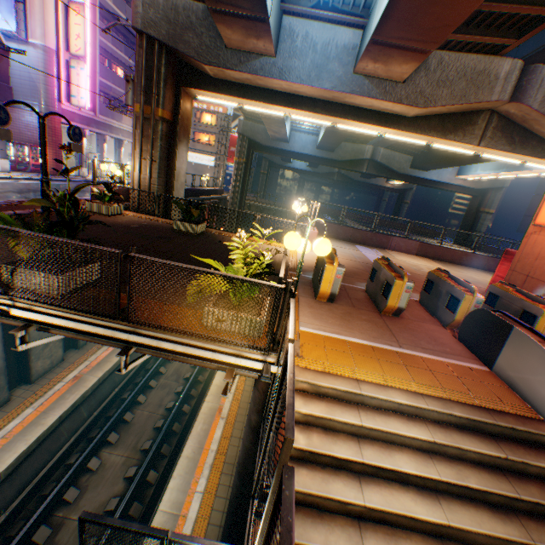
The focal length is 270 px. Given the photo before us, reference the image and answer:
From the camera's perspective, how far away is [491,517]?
3.41 m

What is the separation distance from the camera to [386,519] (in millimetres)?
3332

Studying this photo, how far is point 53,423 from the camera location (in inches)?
361

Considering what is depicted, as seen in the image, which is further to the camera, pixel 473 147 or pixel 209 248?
pixel 473 147

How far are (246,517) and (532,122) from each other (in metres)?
17.8

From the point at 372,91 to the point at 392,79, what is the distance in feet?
2.95

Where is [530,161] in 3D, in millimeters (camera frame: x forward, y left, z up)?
(13508, -12769, 5509)

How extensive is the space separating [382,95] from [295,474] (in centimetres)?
1347

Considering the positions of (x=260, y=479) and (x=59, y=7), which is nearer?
(x=260, y=479)

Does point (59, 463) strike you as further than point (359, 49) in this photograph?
No

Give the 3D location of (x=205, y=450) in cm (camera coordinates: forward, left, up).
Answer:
(925, 227, -606)

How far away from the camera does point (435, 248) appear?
1830cm

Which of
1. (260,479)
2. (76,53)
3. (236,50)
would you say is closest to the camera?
(260,479)

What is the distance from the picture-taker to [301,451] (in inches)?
142

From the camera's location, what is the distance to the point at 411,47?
880cm

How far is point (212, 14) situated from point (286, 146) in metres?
24.2

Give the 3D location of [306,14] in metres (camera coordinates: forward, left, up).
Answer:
(10.26, -1.30, 9.73)

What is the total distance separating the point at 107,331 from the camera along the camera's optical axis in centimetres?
456

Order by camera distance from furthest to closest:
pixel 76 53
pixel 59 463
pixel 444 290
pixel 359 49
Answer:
pixel 76 53
pixel 359 49
pixel 59 463
pixel 444 290

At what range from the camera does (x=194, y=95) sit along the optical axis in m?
14.3

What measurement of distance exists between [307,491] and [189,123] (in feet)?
54.0

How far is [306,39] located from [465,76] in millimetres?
6598

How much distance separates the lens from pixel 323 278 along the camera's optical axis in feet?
22.6
